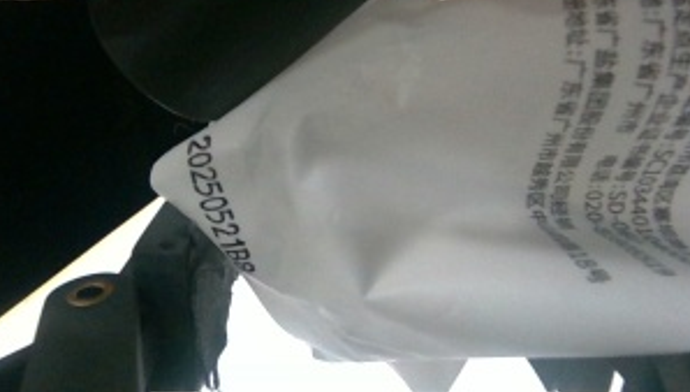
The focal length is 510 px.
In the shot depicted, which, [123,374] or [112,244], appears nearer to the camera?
[123,374]

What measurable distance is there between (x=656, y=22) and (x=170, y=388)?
0.267ft

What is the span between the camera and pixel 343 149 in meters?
0.066

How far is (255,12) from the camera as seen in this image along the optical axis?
0.196 feet

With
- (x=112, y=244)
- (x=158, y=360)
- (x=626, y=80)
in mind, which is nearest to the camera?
(x=626, y=80)

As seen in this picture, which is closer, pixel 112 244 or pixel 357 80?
pixel 357 80

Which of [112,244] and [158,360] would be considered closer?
[158,360]

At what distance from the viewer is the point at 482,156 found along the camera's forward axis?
63mm

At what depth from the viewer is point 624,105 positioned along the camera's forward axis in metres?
0.058

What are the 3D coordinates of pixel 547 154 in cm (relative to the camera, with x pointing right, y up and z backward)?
(2.4, 0.5, -6.2)

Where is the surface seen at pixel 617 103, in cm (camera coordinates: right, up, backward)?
(3.1, 1.1, -5.8)

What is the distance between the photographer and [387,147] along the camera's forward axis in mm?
65

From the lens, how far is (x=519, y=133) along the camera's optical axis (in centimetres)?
6.1

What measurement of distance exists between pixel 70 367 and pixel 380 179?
4.4 centimetres

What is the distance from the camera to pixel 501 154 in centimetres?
6.3

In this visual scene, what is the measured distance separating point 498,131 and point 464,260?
0.060 ft

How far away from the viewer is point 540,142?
0.061 meters

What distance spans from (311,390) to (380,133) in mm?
213

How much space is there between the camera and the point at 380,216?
6.9cm

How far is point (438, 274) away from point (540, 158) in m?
0.020

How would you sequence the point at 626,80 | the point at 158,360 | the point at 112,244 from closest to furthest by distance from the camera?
the point at 626,80 → the point at 158,360 → the point at 112,244

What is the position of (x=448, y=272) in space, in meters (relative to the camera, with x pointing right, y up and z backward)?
(0.014, -0.010, -0.070)
